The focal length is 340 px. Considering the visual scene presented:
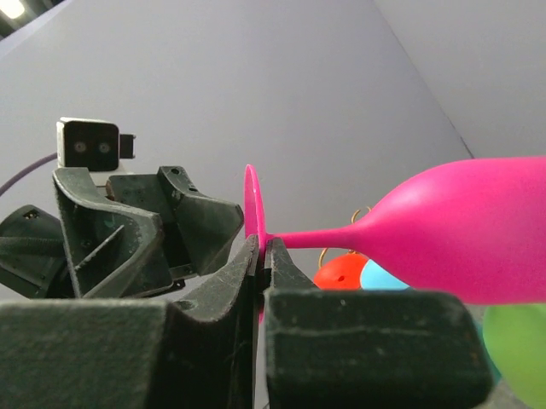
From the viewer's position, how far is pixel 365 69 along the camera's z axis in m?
0.706

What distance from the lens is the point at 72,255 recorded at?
8.22 inches

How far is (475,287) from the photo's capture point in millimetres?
150

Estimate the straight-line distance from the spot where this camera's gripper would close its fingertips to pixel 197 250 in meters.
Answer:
0.113

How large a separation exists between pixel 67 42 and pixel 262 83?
350 millimetres

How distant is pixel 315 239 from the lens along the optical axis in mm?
160

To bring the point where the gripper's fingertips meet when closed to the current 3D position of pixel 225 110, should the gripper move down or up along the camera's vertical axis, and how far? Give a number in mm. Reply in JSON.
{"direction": "up", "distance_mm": 196}

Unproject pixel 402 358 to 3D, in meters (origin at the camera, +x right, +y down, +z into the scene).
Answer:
(0.011, 0.014, 0.030)

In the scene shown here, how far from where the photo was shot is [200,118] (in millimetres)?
646

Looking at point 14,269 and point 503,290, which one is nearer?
point 503,290

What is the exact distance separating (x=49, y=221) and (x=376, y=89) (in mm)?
649

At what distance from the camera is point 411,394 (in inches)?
1.10

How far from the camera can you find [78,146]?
26.1 centimetres

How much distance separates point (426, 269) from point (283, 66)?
1.953ft

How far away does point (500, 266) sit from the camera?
143mm

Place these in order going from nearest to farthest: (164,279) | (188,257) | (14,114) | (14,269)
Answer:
1. (164,279)
2. (188,257)
3. (14,269)
4. (14,114)

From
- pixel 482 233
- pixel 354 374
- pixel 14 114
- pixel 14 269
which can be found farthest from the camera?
pixel 14 114

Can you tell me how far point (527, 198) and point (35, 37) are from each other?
73.8 cm

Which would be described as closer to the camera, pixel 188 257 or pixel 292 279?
pixel 292 279

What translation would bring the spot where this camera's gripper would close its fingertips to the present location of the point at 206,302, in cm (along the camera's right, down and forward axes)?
(-1.3, 0.6, -7.4)

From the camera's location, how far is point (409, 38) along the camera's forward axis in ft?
2.276

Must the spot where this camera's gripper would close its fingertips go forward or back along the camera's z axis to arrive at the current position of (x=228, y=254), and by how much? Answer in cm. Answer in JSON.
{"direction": "forward", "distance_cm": 8.6}

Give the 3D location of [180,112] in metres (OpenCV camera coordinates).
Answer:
(-0.188, -0.170, 0.637)

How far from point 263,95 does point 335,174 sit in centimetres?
22.6

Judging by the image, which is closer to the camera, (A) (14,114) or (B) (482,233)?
(B) (482,233)

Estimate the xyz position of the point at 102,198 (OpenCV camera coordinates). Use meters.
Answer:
(-0.115, -0.002, 0.217)

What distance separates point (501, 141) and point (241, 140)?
55.0cm
